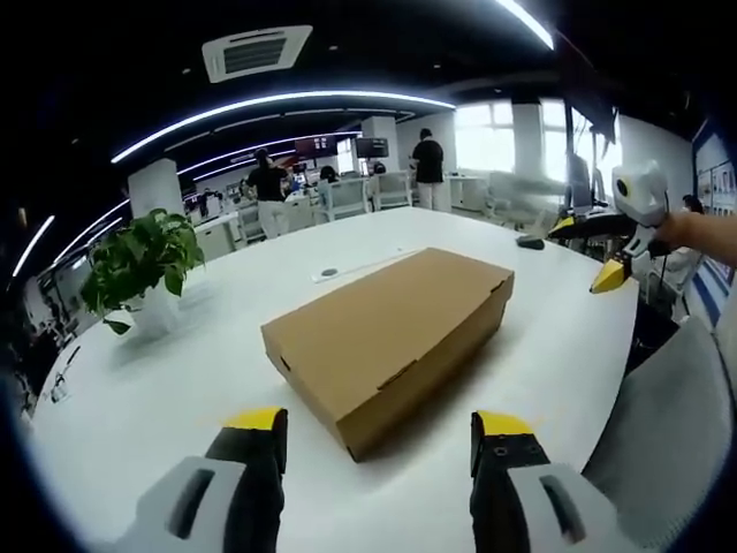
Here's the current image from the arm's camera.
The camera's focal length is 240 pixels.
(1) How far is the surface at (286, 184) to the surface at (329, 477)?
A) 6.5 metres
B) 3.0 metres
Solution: B) 3.0 metres
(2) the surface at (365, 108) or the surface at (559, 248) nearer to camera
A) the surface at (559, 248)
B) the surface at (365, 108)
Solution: A) the surface at (559, 248)
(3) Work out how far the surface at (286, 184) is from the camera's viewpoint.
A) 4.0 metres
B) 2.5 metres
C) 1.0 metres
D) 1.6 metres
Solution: B) 2.5 metres
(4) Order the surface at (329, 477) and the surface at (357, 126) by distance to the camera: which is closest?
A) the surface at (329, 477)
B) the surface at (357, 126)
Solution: A) the surface at (329, 477)
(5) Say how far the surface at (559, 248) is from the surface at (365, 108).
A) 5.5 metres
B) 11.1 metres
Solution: A) 5.5 metres
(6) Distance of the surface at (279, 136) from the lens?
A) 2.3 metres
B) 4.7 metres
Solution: B) 4.7 metres
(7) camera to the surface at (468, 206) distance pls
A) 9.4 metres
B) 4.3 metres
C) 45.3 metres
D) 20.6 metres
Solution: B) 4.3 metres
